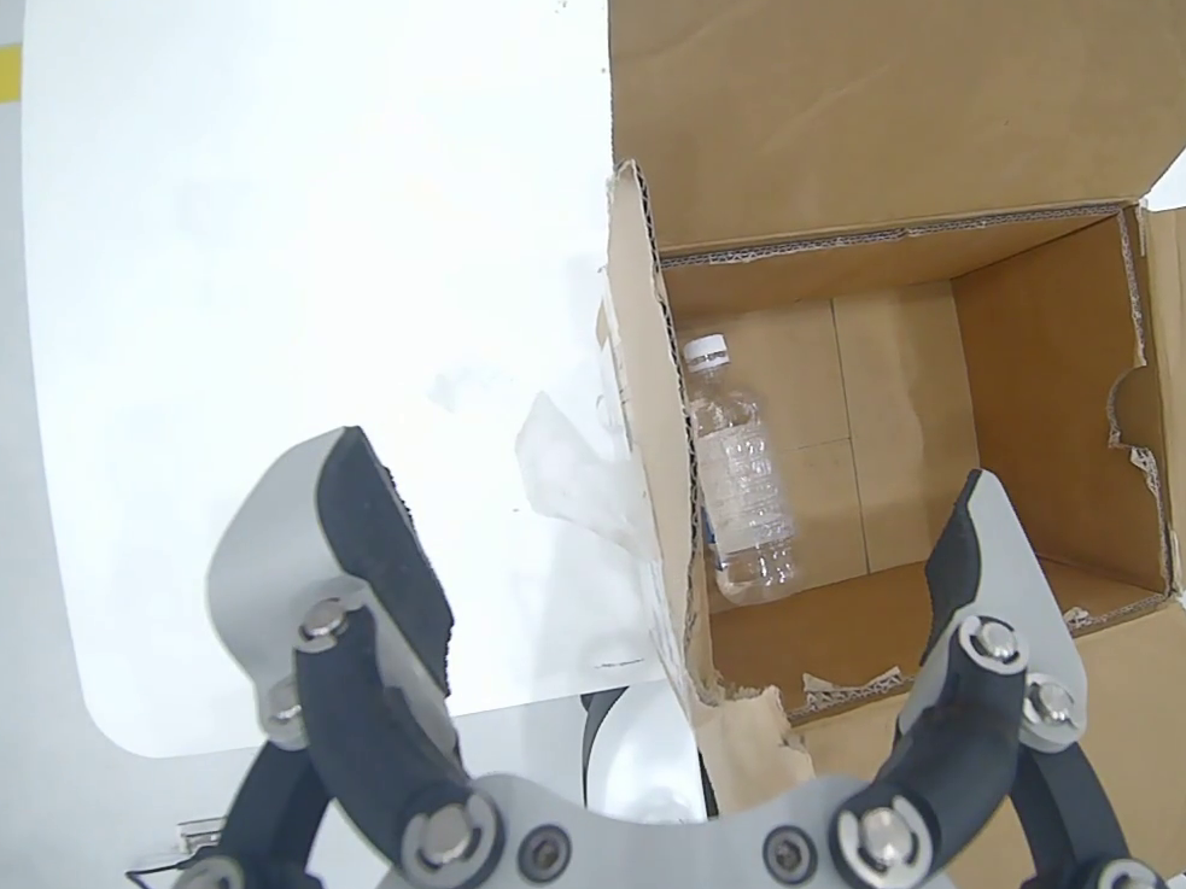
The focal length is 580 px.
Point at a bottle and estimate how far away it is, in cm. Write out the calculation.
Position in the image: (749, 524)
Endpoints: (708, 335), (766, 600)
Span in pixels = sqrt((766 - 708)**2 + (600 - 335)**2) = 271 px
Actual span ~ 19.0 cm
Depth = focal length * actual span / span in pixels = 580 * 19.0 / 271 = 40.7 cm
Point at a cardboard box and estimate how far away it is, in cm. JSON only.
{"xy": [894, 157], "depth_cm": 24.4}
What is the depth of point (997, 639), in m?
0.084
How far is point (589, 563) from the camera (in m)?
0.424
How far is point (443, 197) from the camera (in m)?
0.398
